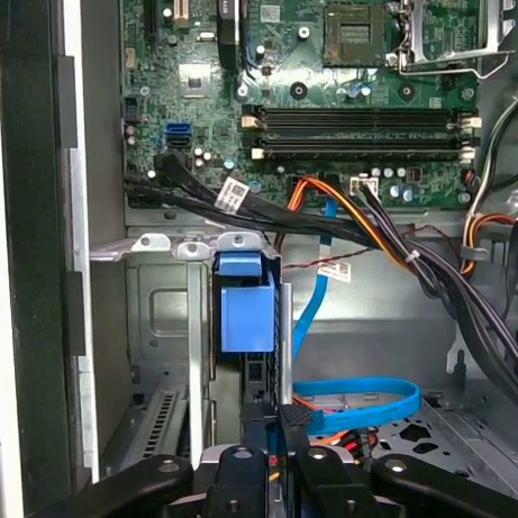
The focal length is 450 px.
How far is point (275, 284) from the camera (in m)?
0.19
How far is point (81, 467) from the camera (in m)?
0.17
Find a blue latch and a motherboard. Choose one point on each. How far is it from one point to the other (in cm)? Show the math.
Blue latch: at (250, 292), depth ~ 17.6 cm
Motherboard: at (270, 79), depth ~ 30.4 cm
Difference across the image ~ 13.5 cm
Depth difference = 30.4 - 17.6 = 12.8 cm
Straight-line distance = sqrt(difference across the image**2 + depth difference**2) = sqrt(13.5**2 + 12.8**2) = 18.6 cm
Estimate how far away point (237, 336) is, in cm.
17.7
